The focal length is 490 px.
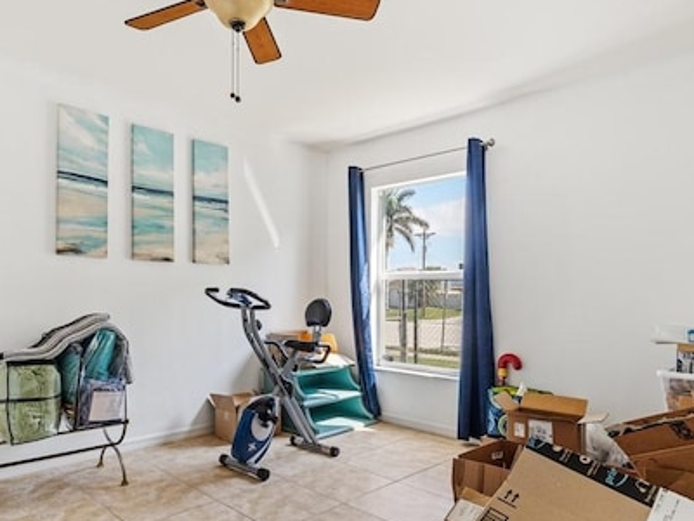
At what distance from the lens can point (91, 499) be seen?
8.28ft

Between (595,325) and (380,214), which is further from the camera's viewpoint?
(380,214)

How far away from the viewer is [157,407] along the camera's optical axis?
353cm

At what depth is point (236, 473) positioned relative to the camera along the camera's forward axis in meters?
3.01

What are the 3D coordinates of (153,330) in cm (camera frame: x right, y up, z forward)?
(-148, -54, 357)

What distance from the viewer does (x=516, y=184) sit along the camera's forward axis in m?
3.88

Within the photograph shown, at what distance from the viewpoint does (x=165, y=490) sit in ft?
8.81

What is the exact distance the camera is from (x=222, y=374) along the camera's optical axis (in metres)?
4.03

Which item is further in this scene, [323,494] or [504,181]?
[504,181]

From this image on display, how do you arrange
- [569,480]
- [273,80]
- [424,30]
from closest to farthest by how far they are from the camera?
[569,480]
[424,30]
[273,80]

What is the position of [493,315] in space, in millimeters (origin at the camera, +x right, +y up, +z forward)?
(1088, -428, 3904)

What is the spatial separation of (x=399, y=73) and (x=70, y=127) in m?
2.23

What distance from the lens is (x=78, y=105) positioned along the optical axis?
324cm

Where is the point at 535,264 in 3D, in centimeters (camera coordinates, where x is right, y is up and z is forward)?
(133, -4, 376)

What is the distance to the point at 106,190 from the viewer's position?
10.9 ft

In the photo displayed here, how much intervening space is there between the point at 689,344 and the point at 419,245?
2.15 metres

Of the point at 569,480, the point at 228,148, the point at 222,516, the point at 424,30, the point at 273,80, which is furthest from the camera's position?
the point at 228,148

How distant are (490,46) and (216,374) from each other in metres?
3.05

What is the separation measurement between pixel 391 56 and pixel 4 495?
3.44 m

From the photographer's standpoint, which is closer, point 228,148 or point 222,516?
point 222,516

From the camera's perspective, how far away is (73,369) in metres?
2.58

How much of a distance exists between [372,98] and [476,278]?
5.13 feet

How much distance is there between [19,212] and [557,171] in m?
3.62
